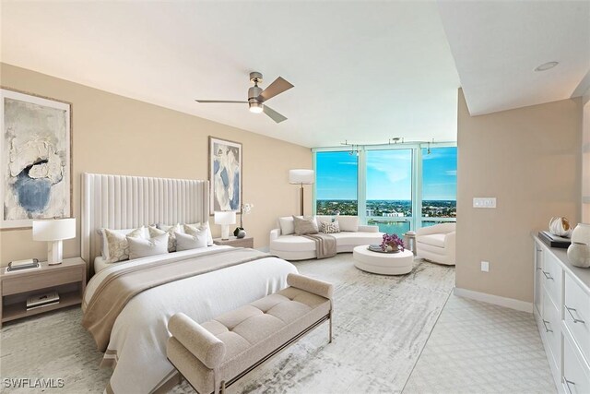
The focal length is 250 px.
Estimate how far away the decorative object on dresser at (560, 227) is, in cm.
231.6
